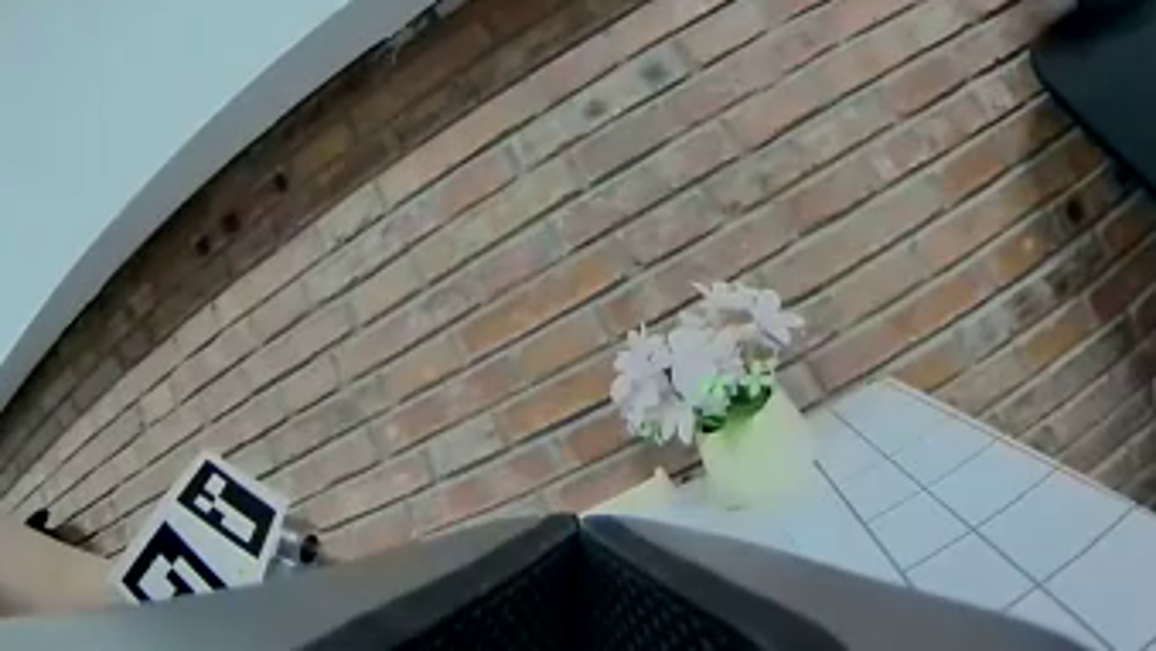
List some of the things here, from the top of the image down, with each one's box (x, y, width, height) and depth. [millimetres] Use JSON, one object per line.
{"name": "white flower pot", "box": [699, 385, 113, 123], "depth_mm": 444}
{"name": "black and white marker", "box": [116, 453, 170, 150], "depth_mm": 214}

